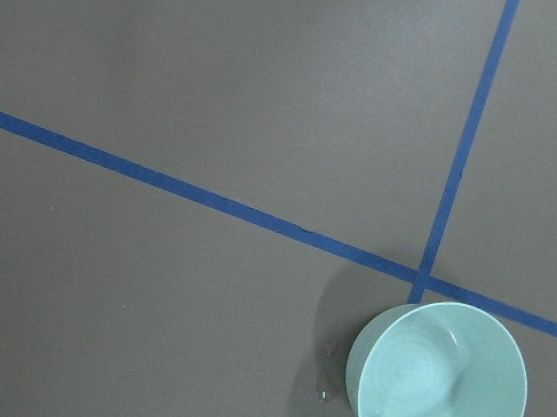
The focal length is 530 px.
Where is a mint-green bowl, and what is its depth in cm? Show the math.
Position in the image: (436, 382)
Edges: (344, 380), (527, 380)
Span in the image = 527 − 344 = 183 px
Physical span ≈ 13.3 cm
Depth = focal length × physical span / span in the image = 530 × 13.3 / 183 = 38.5 cm
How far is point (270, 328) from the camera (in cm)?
36.8
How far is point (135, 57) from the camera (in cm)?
35.9
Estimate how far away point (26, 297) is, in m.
0.347
